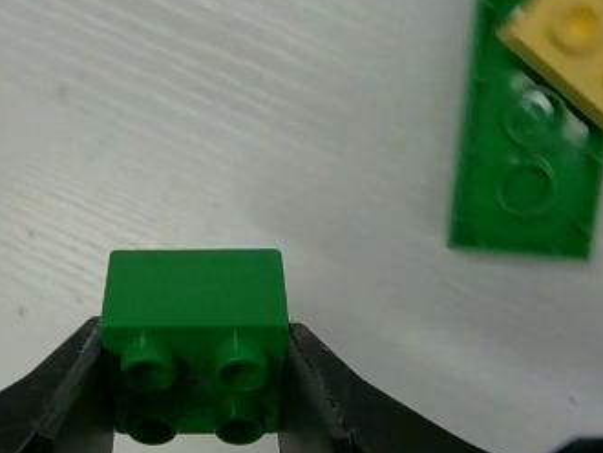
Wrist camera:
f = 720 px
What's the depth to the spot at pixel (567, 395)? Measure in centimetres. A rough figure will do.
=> 19 cm
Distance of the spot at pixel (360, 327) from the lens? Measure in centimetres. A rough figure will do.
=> 20 cm
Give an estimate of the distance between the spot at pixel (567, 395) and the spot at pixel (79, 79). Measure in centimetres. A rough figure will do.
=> 15 cm
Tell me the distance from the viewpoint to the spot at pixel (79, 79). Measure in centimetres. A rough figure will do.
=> 19 cm
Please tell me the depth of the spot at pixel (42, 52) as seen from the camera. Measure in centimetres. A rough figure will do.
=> 19 cm
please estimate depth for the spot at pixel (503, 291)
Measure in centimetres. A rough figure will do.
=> 19 cm
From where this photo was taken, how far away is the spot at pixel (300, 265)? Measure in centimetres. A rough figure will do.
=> 19 cm
